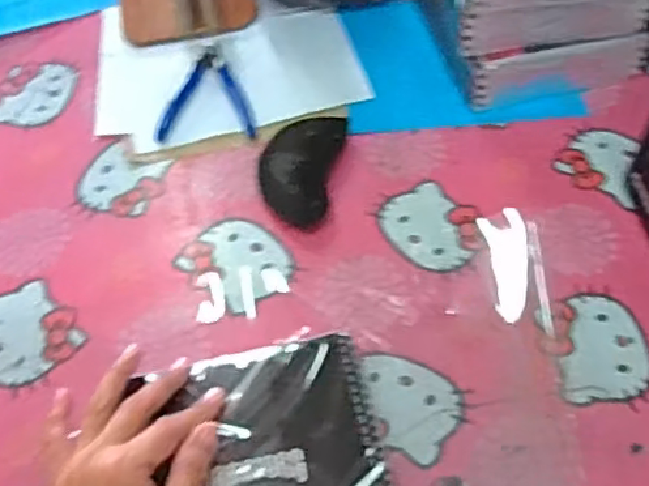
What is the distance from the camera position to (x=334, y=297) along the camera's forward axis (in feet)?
1.849

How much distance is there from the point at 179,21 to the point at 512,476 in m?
0.475

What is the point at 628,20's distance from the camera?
0.616 m

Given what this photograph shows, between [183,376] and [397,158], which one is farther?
[397,158]

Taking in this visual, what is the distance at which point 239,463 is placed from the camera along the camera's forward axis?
1.464 ft

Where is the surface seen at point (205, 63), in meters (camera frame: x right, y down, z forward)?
(-0.112, -0.169, 0.693)

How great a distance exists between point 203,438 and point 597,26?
0.447 meters

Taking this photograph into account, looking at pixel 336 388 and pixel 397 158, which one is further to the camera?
pixel 397 158

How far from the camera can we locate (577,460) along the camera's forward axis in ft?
1.622

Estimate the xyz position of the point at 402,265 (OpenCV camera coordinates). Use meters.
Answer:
(0.059, 0.016, 0.579)

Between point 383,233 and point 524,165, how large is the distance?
137mm

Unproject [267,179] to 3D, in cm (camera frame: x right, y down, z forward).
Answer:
(-4.7, -5.2, 60.8)

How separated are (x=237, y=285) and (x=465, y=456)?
0.204 m

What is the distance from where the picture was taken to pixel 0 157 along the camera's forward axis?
0.648 meters

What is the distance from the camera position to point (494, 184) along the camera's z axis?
61.8 centimetres

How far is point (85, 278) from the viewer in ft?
1.912

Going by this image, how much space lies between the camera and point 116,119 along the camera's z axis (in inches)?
25.92

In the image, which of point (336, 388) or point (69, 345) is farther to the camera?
point (69, 345)

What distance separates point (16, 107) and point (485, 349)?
0.460 metres

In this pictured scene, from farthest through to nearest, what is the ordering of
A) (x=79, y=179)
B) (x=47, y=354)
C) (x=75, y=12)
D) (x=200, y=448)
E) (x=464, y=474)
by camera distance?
(x=75, y=12) → (x=79, y=179) → (x=47, y=354) → (x=464, y=474) → (x=200, y=448)

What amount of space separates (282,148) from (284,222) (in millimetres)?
61

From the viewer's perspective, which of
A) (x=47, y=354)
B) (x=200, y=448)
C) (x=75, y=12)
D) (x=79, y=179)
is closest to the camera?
(x=200, y=448)

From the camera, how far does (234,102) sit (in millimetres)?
663
